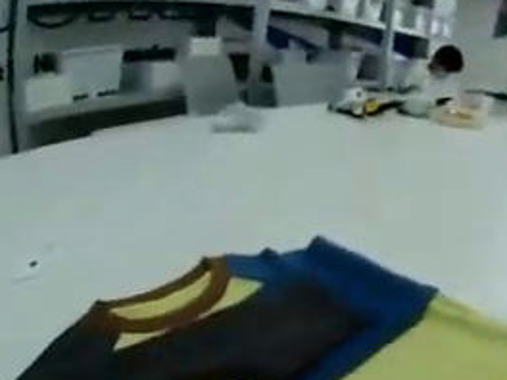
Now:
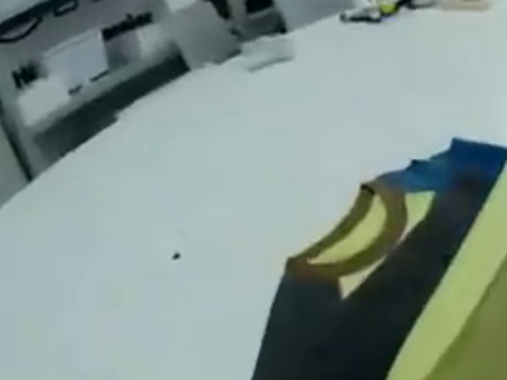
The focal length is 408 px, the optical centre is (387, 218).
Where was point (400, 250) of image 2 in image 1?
[188, 327]
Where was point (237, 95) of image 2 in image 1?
[184, 148]
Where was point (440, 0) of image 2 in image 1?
[435, 113]
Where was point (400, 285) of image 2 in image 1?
[161, 359]
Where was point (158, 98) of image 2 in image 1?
[127, 130]
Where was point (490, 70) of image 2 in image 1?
[426, 184]
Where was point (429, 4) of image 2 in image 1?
[421, 114]
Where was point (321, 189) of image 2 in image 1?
[174, 251]
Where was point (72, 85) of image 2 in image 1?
[78, 91]
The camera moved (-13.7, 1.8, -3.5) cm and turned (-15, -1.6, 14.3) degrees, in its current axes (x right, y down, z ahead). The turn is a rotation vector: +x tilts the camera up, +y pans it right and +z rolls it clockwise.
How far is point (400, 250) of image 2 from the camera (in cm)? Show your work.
Match in image 1: (188, 327)
Lens distortion: too large to triangulate
Depth by eye ~ 32.9 cm
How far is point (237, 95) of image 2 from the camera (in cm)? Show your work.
Match in image 1: (184, 148)
Lens distortion: too large to triangulate
Depth by eye ~ 73.9 cm
